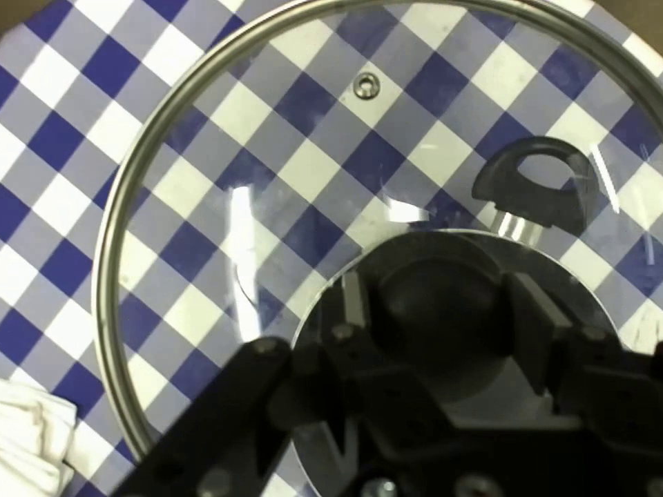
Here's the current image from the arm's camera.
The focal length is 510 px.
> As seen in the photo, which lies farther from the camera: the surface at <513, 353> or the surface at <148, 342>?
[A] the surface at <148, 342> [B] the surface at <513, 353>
[A]
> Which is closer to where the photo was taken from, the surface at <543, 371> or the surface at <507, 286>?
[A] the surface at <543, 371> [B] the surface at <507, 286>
[A]
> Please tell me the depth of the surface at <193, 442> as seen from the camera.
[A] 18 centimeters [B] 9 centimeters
[B]
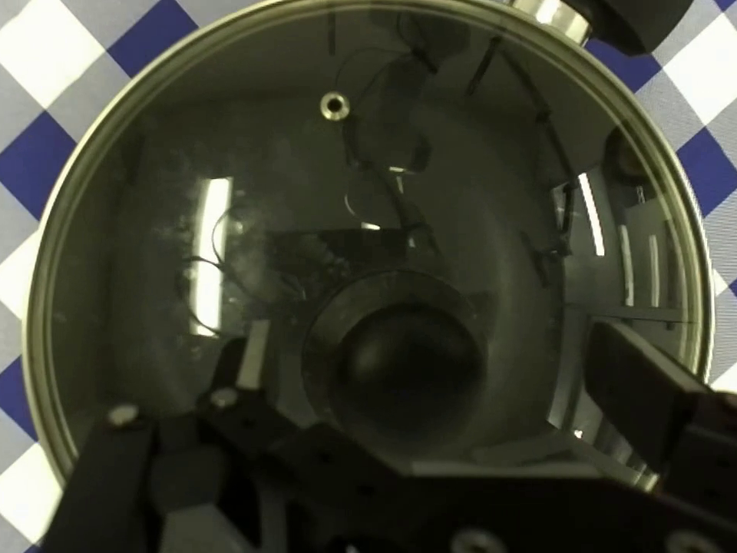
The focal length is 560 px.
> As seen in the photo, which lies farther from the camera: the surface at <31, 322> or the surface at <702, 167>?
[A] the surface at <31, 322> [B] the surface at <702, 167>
[B]
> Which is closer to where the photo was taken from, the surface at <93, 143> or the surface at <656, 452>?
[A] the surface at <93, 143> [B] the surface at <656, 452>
[B]
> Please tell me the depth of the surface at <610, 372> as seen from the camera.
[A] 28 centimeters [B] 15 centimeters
[B]
